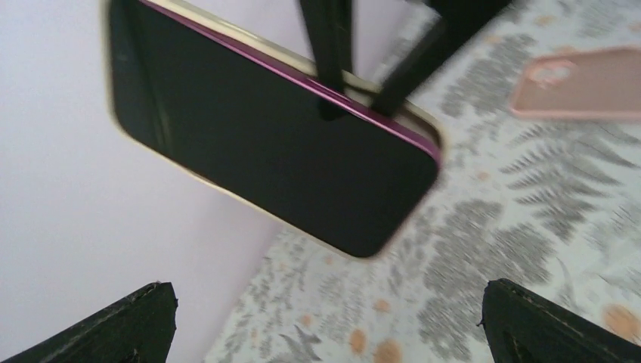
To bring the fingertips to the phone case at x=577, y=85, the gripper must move 9.8in to the right, 0.9in up and 10.4in forward.
